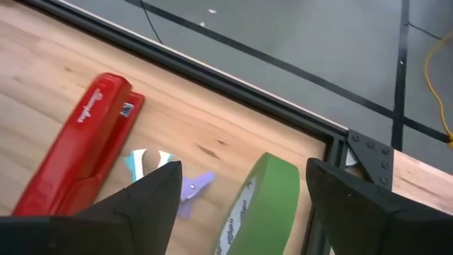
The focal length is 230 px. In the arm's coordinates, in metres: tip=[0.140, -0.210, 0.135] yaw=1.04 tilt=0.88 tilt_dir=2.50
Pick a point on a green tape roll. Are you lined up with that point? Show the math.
Green tape roll: pixel (261, 206)
Spot straight below the gripper: (215, 217)
Error right in the image ≈ 0.016 m
Error up in the image ≈ -0.011 m, after correcting for the viewing angle (in raw pixels, the point is above the landing spot)
Image right, in the arm's axes = (cos(yaw), sin(yaw)) = (cos(1.04), sin(1.04)) = (0.506, 0.862)
Image up, in the arm's axes = (-sin(yaw), cos(yaw)) = (-0.862, 0.506)
Move = error right · image right + error up · image up = 0.016 · (0.506, 0.862) + (-0.011) · (-0.862, 0.506) = (0.018, 0.008) m
Goal = tip + move = (0.140, -0.210) + (0.018, 0.008) = (0.158, -0.202) m
Distance to move = √(0.018² + 0.008²) = 0.01970 m
Lined up (within 0.02 m)? 0.01970 < 0.02, so yes
